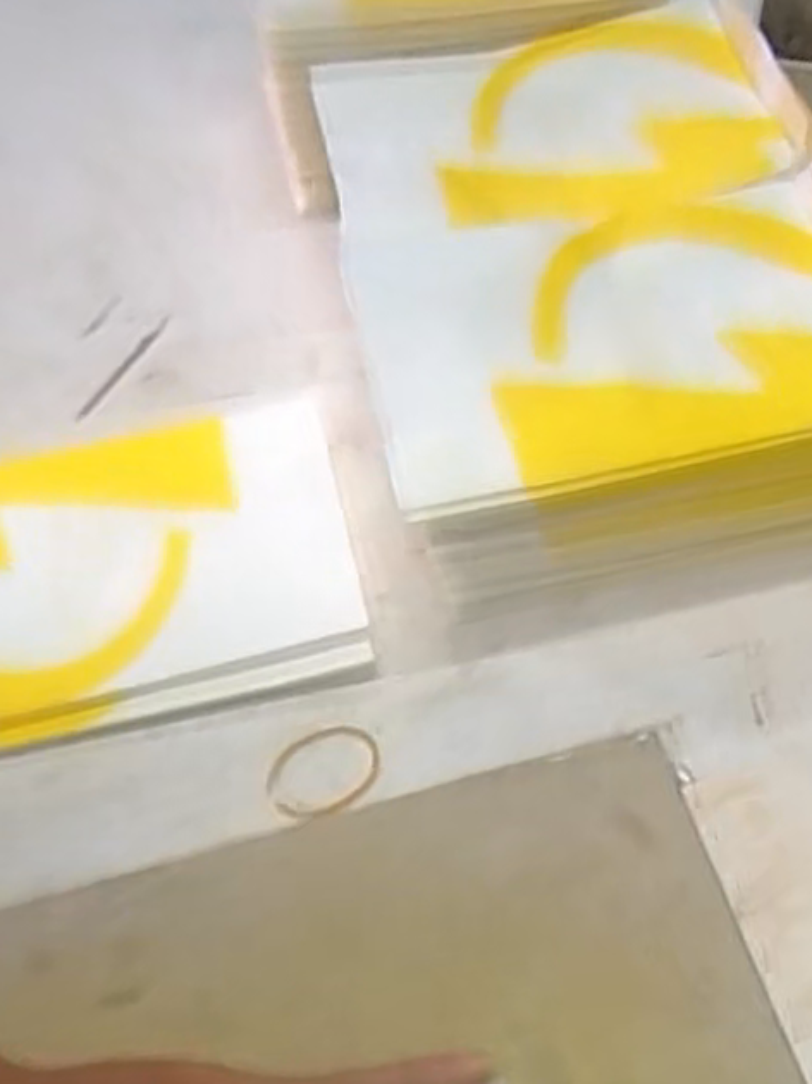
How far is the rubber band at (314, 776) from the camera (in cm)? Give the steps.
Endpoints: (267, 772), (381, 772)
Real size ~ 3.8 cm
Size in the image = 381 - 267 = 114 px
Focal length ~ 1210 px
Distance from the camera = focal length * real size / size in the image = 1210 * 3.8 / 114 = 40.3 cm
